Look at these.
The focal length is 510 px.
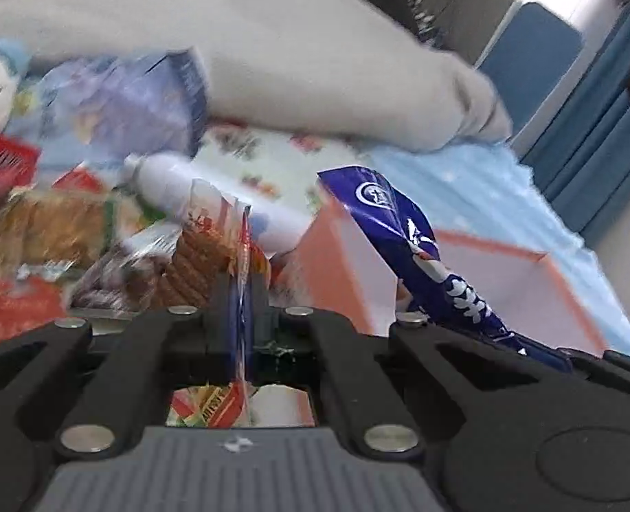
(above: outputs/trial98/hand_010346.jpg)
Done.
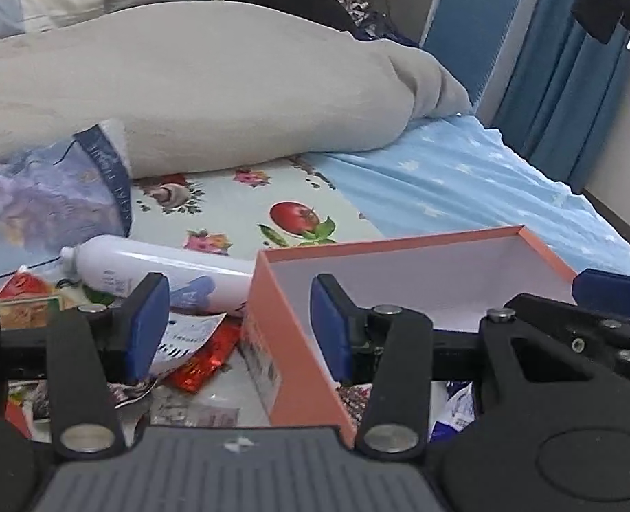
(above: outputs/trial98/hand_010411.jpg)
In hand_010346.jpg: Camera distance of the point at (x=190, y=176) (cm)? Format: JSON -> {"answer_cm": 49.1}
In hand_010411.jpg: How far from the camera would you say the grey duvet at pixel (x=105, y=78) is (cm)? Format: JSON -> {"answer_cm": 67.6}
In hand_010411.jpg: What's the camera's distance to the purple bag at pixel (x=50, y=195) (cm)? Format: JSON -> {"answer_cm": 45.8}
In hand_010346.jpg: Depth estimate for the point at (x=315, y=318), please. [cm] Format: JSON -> {"answer_cm": 11.0}
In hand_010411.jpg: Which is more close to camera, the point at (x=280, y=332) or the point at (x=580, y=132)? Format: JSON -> {"answer": "point at (x=280, y=332)"}
